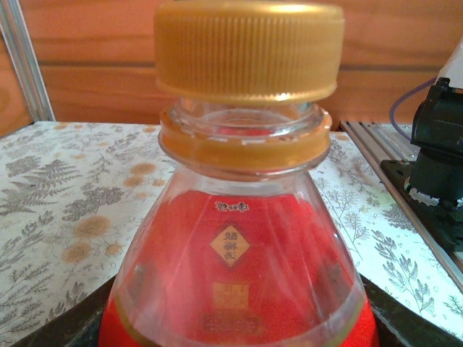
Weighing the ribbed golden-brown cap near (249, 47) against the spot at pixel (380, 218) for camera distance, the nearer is the ribbed golden-brown cap near (249, 47).
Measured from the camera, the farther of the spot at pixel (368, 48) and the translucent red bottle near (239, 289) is the spot at pixel (368, 48).
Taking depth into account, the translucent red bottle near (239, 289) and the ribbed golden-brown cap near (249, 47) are 2.1 in apart.
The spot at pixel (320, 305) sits 2.6 in from the camera.
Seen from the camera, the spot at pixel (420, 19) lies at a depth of 21.5 in.
